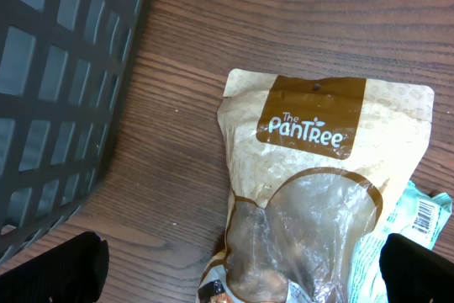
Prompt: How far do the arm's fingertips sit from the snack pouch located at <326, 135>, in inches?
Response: 5.0

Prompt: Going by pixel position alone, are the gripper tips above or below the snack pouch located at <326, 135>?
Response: below

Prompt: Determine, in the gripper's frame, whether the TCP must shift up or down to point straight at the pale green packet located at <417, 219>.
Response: down

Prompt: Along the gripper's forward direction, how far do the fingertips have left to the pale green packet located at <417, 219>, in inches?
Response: 3.9

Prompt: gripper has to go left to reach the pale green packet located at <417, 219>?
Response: nope

